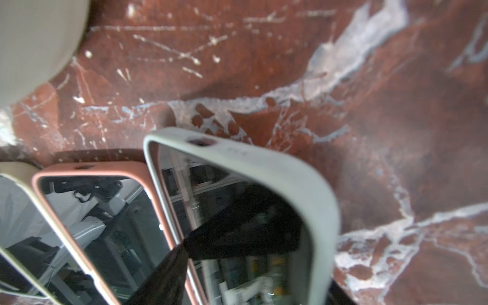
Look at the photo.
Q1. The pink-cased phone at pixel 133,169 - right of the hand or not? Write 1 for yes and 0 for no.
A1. 0

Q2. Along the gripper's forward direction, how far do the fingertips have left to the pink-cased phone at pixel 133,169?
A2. approx. 0.2 in

